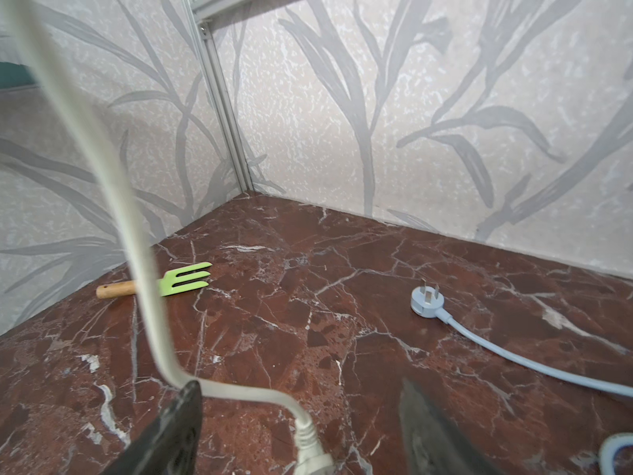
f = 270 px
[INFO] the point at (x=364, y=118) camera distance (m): 0.49
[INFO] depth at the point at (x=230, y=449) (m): 0.25
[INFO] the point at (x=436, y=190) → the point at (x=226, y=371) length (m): 0.42
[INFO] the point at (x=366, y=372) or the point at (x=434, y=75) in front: point at (x=366, y=372)
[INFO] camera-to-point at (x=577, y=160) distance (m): 0.35
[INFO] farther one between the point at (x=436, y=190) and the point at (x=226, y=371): point at (x=436, y=190)
